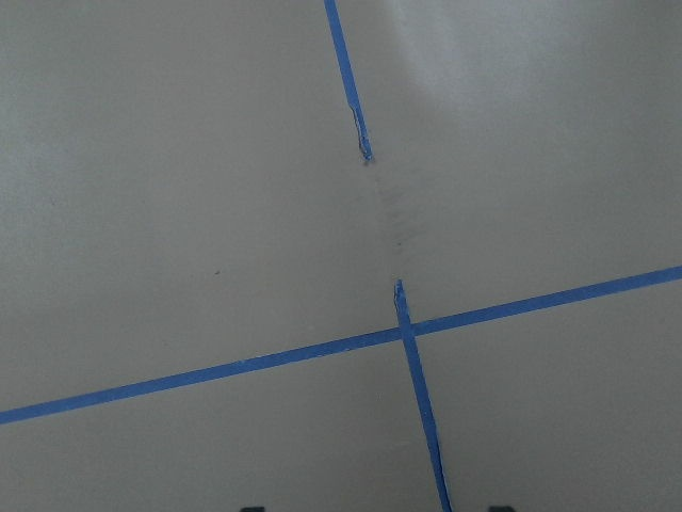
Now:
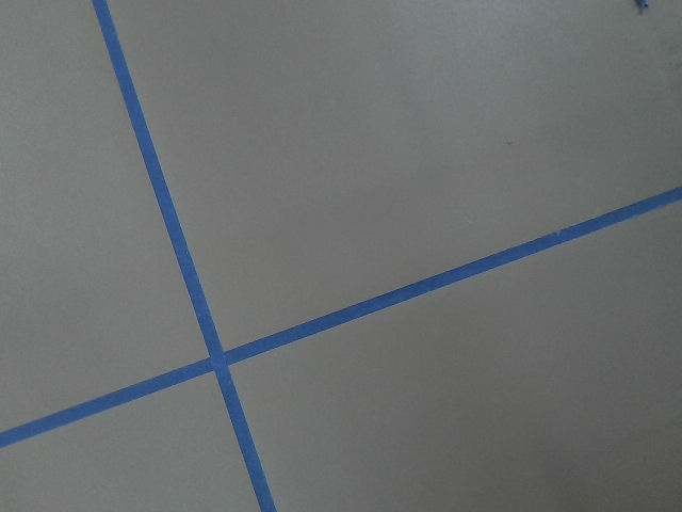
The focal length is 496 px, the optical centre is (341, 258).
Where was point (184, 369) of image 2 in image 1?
out of view
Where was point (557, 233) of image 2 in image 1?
[242, 362]
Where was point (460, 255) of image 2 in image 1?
[149, 370]
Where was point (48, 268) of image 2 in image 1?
out of view
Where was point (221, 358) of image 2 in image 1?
out of view
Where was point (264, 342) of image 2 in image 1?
out of view
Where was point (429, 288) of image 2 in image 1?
[115, 397]
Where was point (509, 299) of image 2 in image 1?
[184, 419]
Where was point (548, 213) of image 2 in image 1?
[237, 342]
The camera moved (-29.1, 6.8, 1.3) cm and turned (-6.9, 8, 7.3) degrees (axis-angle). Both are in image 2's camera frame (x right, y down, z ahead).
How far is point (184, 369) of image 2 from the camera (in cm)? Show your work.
Same point in image 1: out of view, so can't triangulate
Depth ≈ 35.8 cm
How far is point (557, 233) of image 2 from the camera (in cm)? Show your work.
Same point in image 1: (242, 362)
Lens distortion: small
With the camera's turn undone = (242, 362) rotated by (6.9, -8, -7.3) degrees = (181, 320)
Disparity in x = 181 - 557 = -376 px
Pixels from centre = 181 - 341 = -160 px
Depth = (focal length * move right - pixels from centre * move ahead) / disparity = (496 * (-29.1) - (-160) * 1.3) / (-376) = (-14433.6 - (-208)) / (-376) = -14225.6 / (-376) = 37.8 cm
